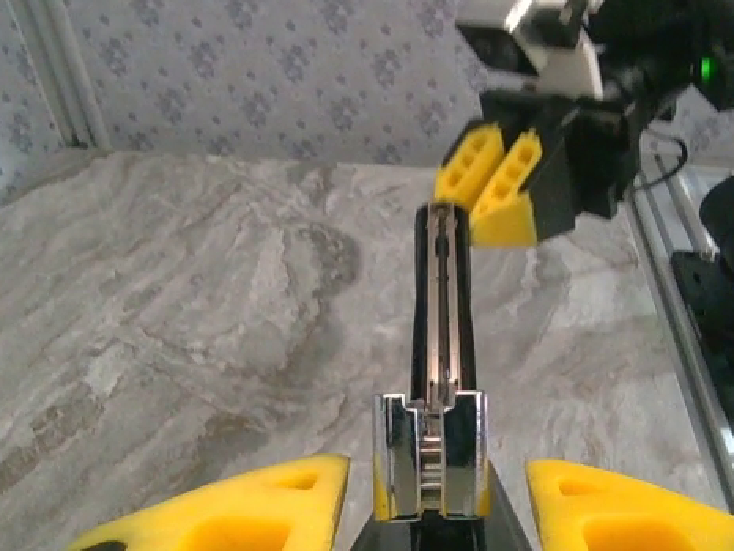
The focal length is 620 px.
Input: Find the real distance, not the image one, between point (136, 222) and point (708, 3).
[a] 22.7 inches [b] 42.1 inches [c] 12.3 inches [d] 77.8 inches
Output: a
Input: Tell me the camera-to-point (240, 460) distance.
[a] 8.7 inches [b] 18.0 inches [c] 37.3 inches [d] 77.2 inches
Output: b
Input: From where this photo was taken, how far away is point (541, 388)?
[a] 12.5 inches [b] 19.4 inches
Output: b
